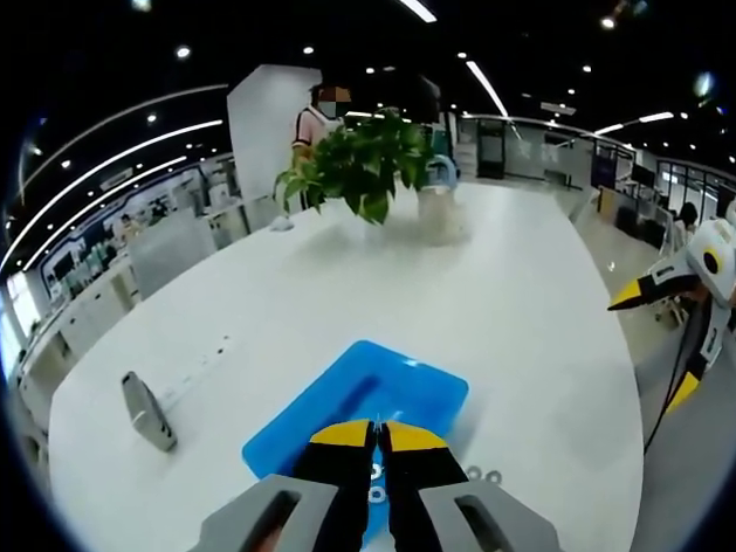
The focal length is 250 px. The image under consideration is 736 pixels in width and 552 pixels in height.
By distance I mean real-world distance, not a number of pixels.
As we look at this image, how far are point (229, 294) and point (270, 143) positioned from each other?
9.303 feet

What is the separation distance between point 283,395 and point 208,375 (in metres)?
0.14

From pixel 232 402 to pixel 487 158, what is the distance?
6226 mm

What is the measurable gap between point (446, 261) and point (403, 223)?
0.932 feet

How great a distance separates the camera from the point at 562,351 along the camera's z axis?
0.787ft

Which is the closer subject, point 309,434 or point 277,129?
point 309,434

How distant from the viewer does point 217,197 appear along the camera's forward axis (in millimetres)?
2501

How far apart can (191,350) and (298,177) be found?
0.43m

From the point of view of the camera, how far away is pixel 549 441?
149 mm

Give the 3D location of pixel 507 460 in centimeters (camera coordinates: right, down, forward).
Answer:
(12.6, 16.4, 14.9)

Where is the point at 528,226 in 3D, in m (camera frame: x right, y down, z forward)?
(0.508, -0.172, 0.659)

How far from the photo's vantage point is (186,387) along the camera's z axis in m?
0.27

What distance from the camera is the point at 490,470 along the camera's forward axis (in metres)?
0.14

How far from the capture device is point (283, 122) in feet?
7.93

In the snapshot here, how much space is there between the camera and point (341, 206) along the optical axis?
3.503 ft

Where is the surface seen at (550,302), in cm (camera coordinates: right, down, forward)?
(30.5, 3.7, 33.0)

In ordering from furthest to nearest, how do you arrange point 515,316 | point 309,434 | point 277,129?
1. point 277,129
2. point 515,316
3. point 309,434

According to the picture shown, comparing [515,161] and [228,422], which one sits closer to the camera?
[228,422]

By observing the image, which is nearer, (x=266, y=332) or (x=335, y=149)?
(x=266, y=332)

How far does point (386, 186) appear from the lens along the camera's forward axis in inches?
20.75

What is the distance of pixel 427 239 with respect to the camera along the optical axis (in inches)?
23.25

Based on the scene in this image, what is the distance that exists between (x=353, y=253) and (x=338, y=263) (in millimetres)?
57

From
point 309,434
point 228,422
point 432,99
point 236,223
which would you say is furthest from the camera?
point 236,223
